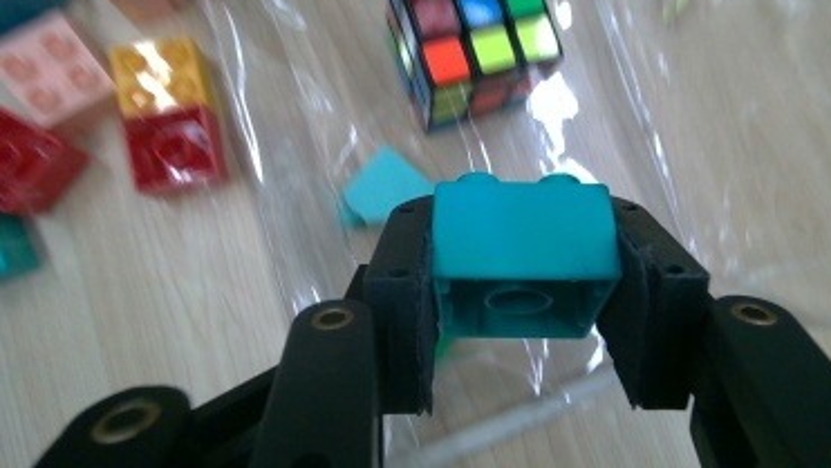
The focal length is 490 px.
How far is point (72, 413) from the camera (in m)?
0.192
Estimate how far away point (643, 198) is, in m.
0.251
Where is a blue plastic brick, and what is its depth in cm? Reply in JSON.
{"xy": [525, 256], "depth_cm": 8.6}
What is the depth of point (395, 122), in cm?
23.4
